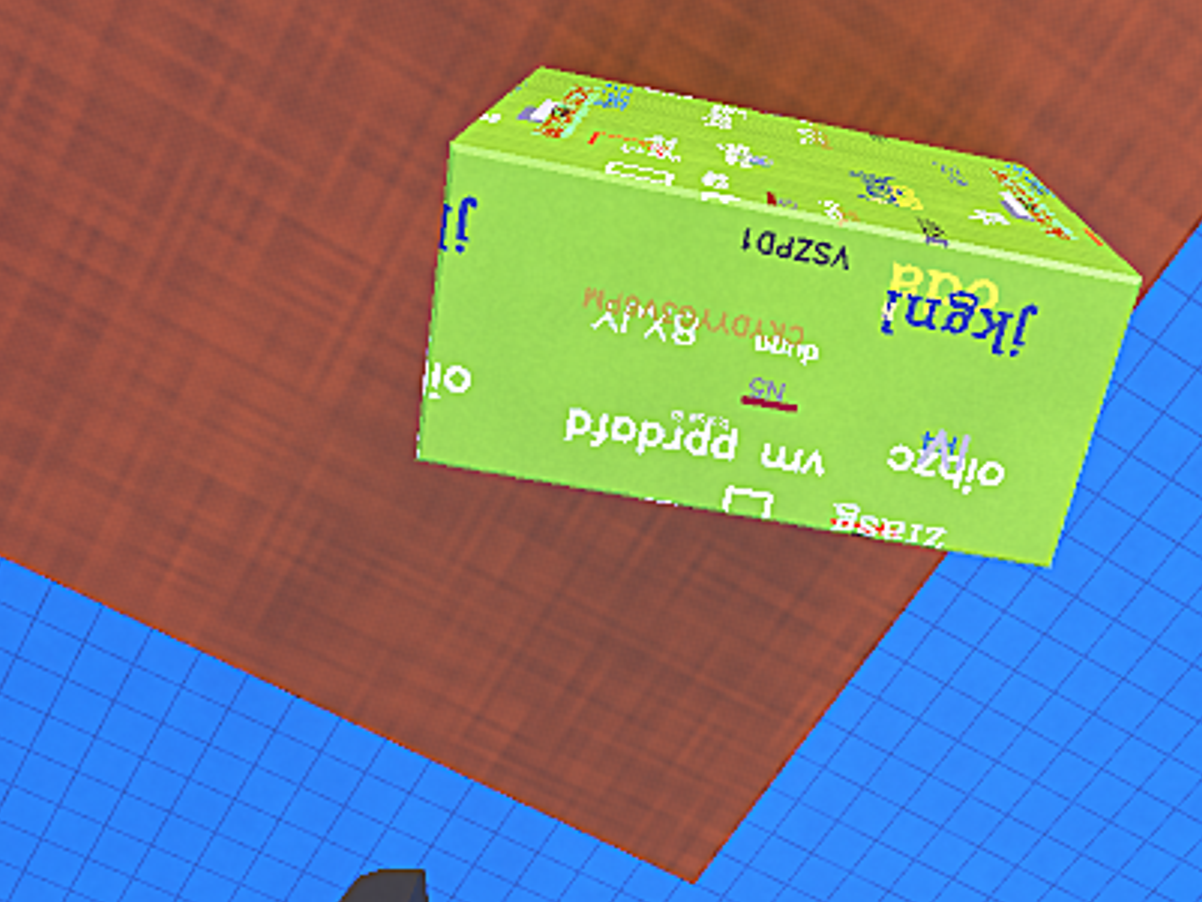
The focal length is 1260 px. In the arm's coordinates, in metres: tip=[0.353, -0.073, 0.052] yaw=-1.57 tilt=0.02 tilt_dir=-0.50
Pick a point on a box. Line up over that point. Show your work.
Box: at (765, 319)
Going straight down, the gripper lands at: (822, 434)
Error right in the picture: about -0.007 m
Error up in the picture: about 0.016 m
Picture right, in the arm's axes = (cos(yaw), sin(yaw)) = (cos(-1.57), sin(-1.57)) = (0.001, -1.000)
Picture up, in the arm's axes = (-sin(yaw), cos(yaw)) = (1.000, 0.001)
Move = error right * picture right + error up * picture up = -0.007 * (0.001, -1.000) + 0.016 * (1.000, 0.001) = (0.016, 0.007) m
New position = tip + move = (0.353, -0.073) + (0.016, 0.007) = (0.369, -0.066) m
Distance to move = sqrt(0.016^2 + 0.007^2) = 0.017 m
Already lined up (within 0.02 m)? 0.017 < 0.02, so yes
